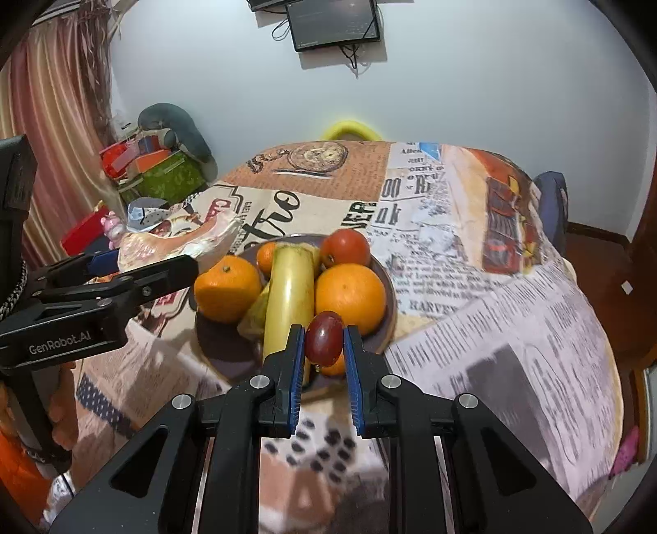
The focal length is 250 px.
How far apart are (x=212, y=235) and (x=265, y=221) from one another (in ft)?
0.844

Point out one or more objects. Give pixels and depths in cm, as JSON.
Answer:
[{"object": "tomato", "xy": [345, 247], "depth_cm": 23.3}, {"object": "banana", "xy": [289, 296], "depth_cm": 18.5}, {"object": "dark plate", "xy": [214, 341], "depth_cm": 21.7}, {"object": "red grape", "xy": [325, 337], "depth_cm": 11.6}, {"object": "printed tablecloth", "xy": [513, 328], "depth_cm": 18.2}]

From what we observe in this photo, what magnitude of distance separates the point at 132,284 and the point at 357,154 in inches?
19.54

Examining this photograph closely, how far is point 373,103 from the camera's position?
994mm

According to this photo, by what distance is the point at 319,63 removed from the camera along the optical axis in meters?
0.901

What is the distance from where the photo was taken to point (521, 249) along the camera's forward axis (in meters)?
0.249

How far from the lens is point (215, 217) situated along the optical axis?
6.23 inches

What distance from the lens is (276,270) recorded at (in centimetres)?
19.7

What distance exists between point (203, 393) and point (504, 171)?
57.6 cm

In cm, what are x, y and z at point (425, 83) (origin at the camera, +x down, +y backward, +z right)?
(-85.5, -84.0, 47.2)

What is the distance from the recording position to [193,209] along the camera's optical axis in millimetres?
415

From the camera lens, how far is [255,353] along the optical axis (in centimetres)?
20.9

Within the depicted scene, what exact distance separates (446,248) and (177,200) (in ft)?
4.973

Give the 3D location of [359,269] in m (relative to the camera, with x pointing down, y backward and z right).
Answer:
(-0.003, -0.205, 0.031)

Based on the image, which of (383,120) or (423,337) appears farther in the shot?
(383,120)

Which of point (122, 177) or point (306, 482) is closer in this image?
point (306, 482)

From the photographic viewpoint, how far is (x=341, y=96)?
1.006 metres

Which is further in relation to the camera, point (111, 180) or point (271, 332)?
point (111, 180)
